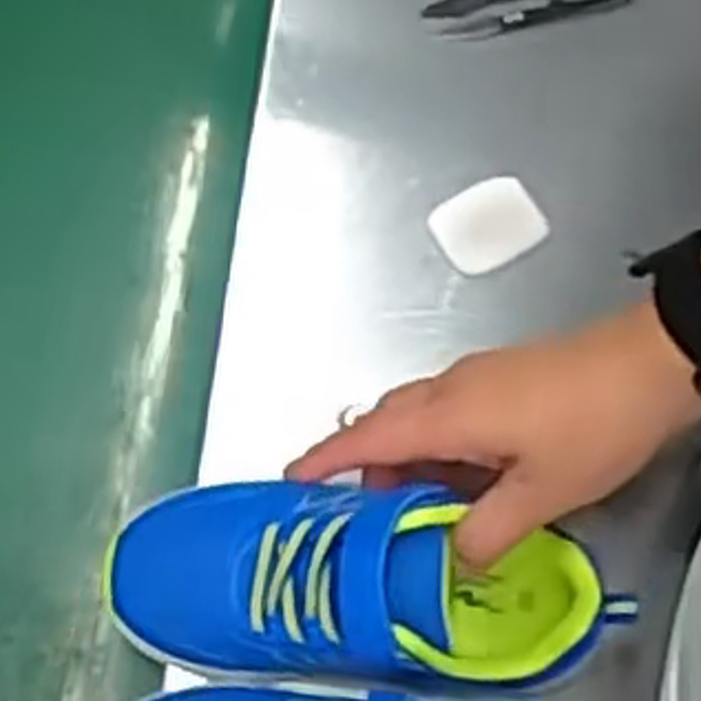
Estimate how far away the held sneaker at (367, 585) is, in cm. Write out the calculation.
Edges: (104, 585), (631, 598)
True size across the line of sight ≈ 19.8 cm
Size in the image = √((631 - 104)² + (598 - 585)²) = 527 px
Focal length ≈ 1370 px
Distance = focal length × true size / size in the image = 1370 × 19.8 / 527 = 51.5 cm
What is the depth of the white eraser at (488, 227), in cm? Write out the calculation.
Edges: (443, 256), (535, 200)
True size across the line of sight ≈ 4.8 cm
Size in the image = √((535 - 443)² + (256 - 200)²) = 108 px
Distance = focal length × true size / size in the image = 1370 × 4.8 / 108 = 60.9 cm
